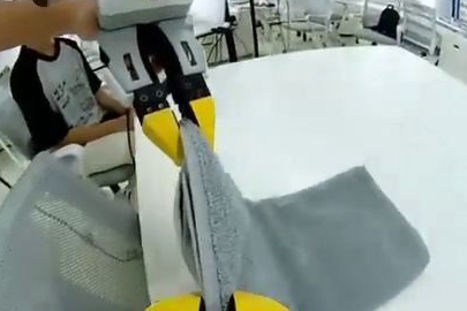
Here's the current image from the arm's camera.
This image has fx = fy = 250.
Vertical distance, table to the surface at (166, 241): 0.0cm
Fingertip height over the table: 14.1cm
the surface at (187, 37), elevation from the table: 22.7cm
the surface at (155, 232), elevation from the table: 0.0cm
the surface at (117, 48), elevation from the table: 23.9cm
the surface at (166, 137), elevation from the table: 17.4cm
